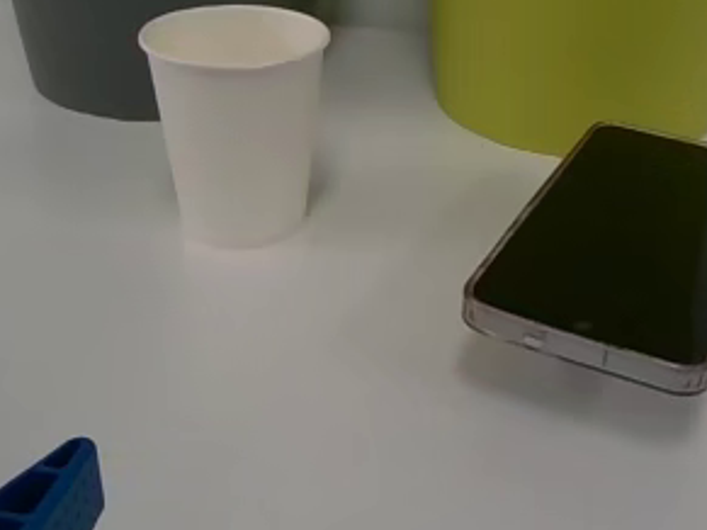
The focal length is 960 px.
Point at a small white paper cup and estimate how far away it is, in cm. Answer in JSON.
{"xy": [239, 110], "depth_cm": 35.0}
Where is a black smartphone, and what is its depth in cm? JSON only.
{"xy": [640, 256], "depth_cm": 32.5}
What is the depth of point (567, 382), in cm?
32.4
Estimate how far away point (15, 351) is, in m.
0.322
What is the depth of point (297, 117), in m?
0.367
